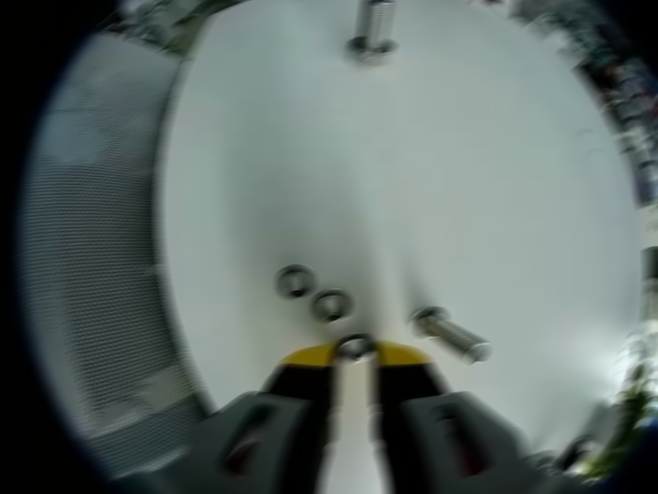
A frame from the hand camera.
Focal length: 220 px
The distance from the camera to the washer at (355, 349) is 11.8cm.
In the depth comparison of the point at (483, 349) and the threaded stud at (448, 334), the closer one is the point at (483, 349).
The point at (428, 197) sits 12.9cm from the camera.
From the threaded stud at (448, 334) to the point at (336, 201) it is 9.4cm.
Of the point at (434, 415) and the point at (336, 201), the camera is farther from the point at (336, 201).
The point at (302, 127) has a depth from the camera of 13.2cm.
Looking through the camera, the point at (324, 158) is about 13.0cm away.
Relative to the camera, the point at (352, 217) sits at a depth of 12.7cm.
